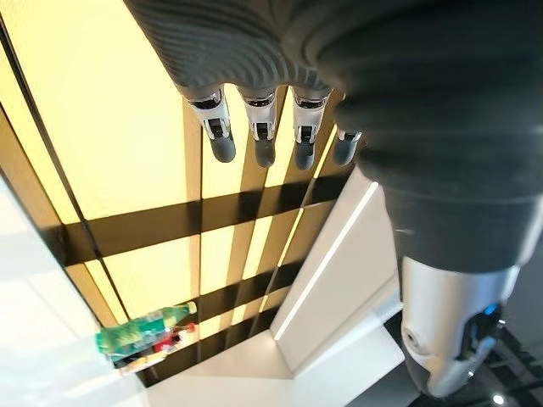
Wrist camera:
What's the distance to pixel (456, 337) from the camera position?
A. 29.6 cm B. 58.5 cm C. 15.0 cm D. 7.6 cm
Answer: D
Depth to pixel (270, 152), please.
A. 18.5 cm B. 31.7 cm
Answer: A
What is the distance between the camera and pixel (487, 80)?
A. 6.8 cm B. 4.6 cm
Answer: B
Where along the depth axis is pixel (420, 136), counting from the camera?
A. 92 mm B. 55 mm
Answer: B
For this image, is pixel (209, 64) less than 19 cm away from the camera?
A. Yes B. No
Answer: A
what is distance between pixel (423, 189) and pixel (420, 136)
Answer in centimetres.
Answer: 1.2 cm.
